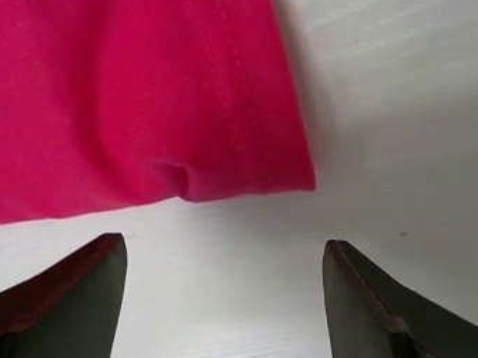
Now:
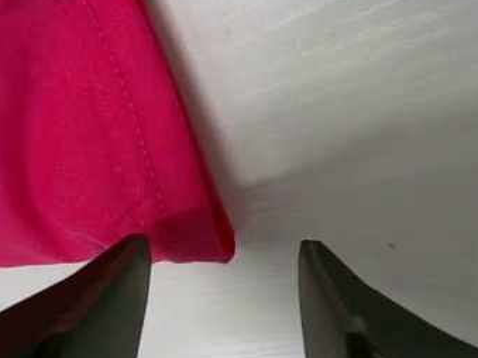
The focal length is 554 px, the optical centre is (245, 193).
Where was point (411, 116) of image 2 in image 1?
[425, 114]
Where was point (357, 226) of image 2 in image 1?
[371, 216]
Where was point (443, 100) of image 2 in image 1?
[455, 100]
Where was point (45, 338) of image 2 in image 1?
on the gripper
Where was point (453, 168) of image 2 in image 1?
[462, 162]
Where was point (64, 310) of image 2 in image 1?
on the gripper
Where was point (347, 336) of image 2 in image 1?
on the gripper
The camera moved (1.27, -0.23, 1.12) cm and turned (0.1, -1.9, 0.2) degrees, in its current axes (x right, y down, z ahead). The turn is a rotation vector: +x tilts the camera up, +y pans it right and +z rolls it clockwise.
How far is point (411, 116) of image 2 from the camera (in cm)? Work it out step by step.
Same point in image 1: (425, 114)
Lens distortion: small
Without the rotation = (425, 114) rotated by (-0.1, 1.9, -0.2) degrees = (445, 113)
Shift in x = 445 − 411 = 34 px
Pixels from centre = 445 − 245 = 200 px
Depth = (focal length × move right − pixels from centre × move ahead) ÷ shift = (554 × 1.27 − 200 × 1.12) ÷ 34 = (703.58 − 224) ÷ 34 = 479.58 ÷ 34 = 14.1 cm
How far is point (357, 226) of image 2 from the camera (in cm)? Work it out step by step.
Same point in image 1: (371, 216)
Lens distortion: small
Without the rotation = (371, 216) rotated by (-0.1, 1.9, -0.2) degrees = (391, 217)
Shift in x = 391 − 357 = 34 px
Pixels from centre = 391 − 245 = 146 px
Depth = (focal length × move right − pixels from centre × move ahead) ÷ shift = (554 × 1.27 − 146 × 1.12) ÷ 34 = (703.58 − 163.52) ÷ 34 = 540.06 ÷ 34 = 15.9 cm
